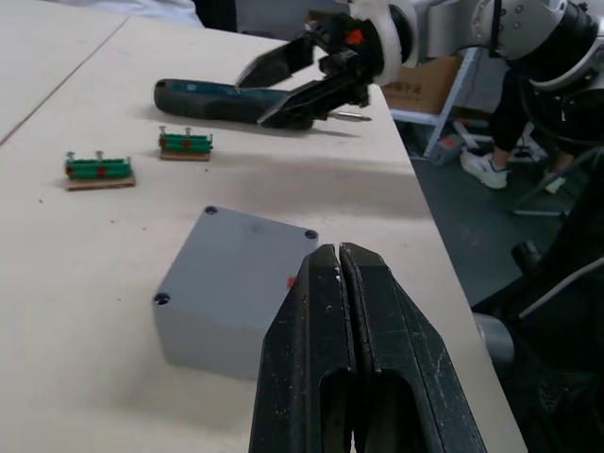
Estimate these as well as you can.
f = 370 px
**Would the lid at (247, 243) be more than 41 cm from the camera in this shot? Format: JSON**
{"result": false}

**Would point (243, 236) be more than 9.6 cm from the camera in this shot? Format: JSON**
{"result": true}

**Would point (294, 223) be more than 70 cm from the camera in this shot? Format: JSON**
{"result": false}

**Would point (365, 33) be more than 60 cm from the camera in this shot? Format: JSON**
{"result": false}

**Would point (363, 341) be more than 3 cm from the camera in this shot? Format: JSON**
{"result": true}

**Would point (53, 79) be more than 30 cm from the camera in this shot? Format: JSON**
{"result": true}

